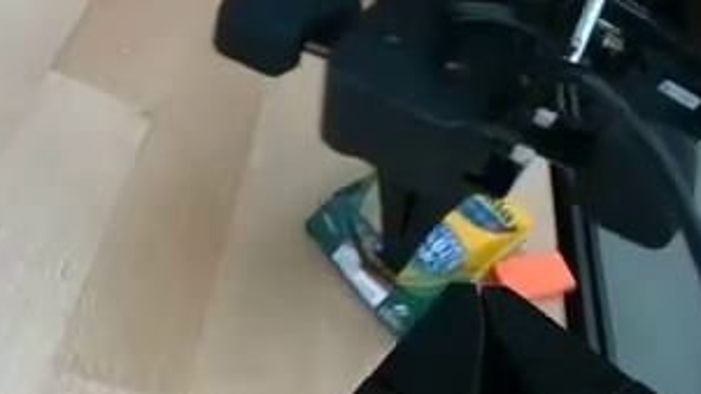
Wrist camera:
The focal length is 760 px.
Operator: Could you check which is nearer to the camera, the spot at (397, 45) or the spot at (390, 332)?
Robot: spot at (397, 45)
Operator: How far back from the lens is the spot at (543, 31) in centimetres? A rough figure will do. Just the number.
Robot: 24
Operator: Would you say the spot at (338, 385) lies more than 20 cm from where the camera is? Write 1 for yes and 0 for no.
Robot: 1
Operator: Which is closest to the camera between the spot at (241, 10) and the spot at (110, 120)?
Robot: spot at (241, 10)
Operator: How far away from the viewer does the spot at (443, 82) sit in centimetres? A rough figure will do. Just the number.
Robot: 22
